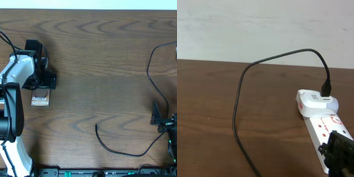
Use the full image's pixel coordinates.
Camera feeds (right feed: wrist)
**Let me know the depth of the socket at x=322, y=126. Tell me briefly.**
The socket at x=322, y=126 lies at roughly 33.3 centimetres from the camera.

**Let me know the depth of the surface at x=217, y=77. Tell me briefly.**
The surface at x=217, y=77 lies at roughly 49.1 centimetres from the camera.

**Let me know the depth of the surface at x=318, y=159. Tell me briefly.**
The surface at x=318, y=159 lies at roughly 29.6 centimetres from the camera.

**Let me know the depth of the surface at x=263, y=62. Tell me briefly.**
The surface at x=263, y=62 lies at roughly 61.6 centimetres from the camera.

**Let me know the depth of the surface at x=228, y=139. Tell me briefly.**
The surface at x=228, y=139 lies at roughly 30.5 centimetres from the camera.

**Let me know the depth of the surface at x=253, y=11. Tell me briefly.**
The surface at x=253, y=11 lies at roughly 53.7 centimetres from the camera.

